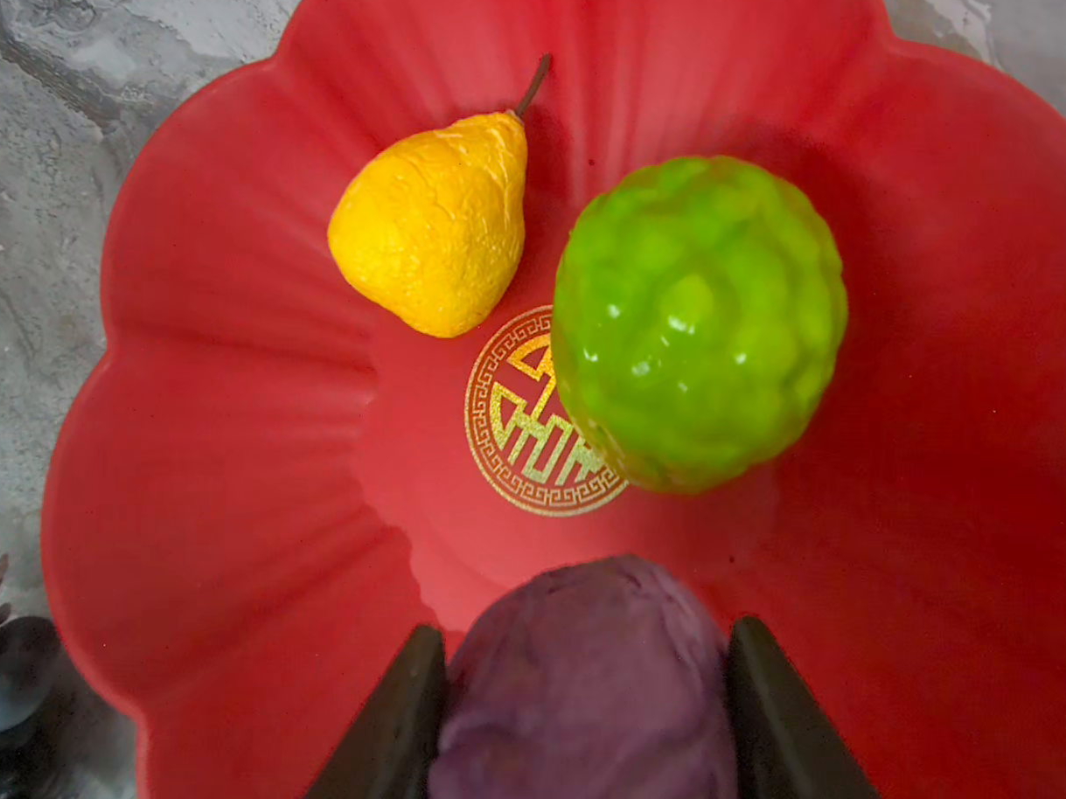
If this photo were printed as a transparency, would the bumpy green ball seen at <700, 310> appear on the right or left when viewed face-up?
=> right
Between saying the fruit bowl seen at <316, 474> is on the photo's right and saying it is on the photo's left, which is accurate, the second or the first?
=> the second
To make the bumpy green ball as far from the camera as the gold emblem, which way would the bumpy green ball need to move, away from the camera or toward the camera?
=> away from the camera
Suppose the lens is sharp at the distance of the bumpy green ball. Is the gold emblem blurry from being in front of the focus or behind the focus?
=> behind the focus
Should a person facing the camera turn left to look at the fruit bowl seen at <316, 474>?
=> no
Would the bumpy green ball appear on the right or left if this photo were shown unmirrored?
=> right
